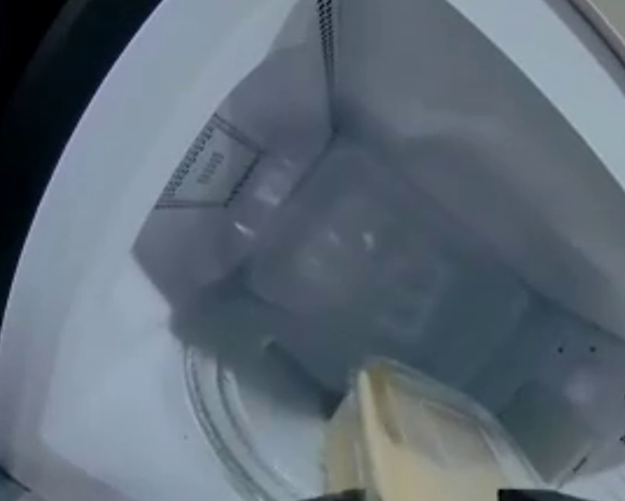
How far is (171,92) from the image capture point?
89 millimetres

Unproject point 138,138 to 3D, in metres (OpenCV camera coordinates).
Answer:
(-0.044, -0.028, 0.091)

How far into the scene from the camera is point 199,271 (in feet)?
0.850

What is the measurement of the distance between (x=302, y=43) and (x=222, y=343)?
6.76 inches

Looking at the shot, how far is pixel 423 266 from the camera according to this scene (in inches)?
13.75

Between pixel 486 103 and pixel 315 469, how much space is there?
17.7cm

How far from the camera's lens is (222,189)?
0.862 ft

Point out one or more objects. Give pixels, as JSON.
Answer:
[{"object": "glass turntable", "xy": [248, 413]}]

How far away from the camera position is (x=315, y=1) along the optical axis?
10.3 cm

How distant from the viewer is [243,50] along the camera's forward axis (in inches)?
3.83

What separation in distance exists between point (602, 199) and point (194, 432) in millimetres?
184

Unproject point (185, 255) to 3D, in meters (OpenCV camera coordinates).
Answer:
(-0.083, 0.002, 0.238)

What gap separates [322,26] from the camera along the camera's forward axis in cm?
12.4

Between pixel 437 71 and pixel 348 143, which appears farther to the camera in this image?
pixel 348 143

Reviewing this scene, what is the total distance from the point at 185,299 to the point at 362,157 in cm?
21.0

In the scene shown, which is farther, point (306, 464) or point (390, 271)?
point (390, 271)

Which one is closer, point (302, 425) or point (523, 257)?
point (302, 425)

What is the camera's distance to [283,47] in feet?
0.374
